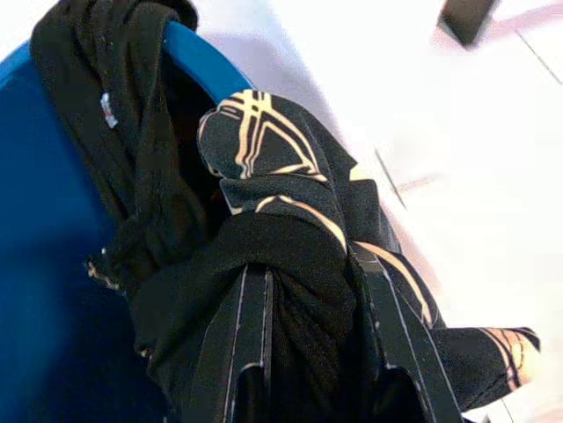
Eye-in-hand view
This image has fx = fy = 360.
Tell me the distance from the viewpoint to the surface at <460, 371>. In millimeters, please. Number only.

91

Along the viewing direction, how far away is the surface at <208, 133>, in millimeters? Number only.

118

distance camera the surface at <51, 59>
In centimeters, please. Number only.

17.8

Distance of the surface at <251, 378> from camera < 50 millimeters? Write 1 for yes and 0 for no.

0

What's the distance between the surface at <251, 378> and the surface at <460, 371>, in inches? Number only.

2.3

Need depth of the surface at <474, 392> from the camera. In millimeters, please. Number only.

91

